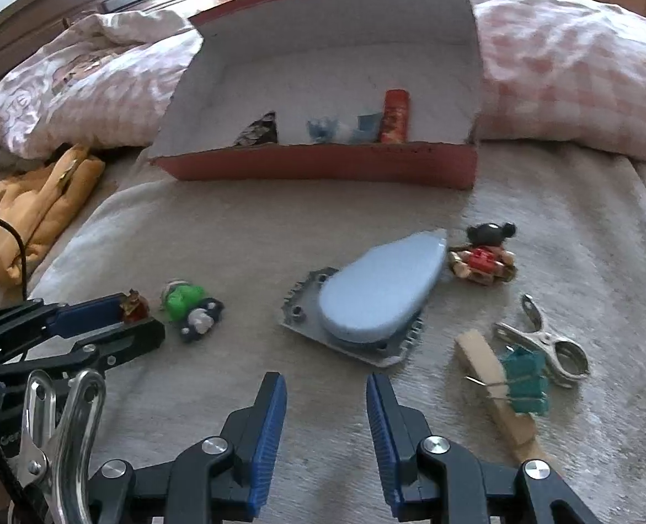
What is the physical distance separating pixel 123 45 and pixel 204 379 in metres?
0.886

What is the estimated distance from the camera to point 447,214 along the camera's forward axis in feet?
0.664

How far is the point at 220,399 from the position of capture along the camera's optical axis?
0.149 metres

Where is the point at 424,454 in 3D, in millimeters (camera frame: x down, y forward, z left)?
(47, 71, -25)

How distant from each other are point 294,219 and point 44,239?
14.46 inches

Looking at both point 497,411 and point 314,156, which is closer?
point 497,411

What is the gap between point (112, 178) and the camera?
0.418 m

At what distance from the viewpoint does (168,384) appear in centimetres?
16.1

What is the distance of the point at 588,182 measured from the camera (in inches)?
7.54

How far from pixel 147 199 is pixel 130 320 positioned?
180 mm

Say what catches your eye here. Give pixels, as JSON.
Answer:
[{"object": "steel clamp", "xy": [58, 437]}]

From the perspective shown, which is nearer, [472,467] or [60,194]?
[472,467]

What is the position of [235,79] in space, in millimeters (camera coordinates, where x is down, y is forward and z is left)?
(-210, 339, 98)

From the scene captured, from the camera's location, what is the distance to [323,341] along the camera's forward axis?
0.151 meters

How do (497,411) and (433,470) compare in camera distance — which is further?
(497,411)

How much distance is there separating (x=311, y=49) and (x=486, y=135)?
7.87 inches

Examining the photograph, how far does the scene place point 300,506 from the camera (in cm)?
10.8

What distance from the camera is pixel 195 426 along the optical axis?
141 millimetres
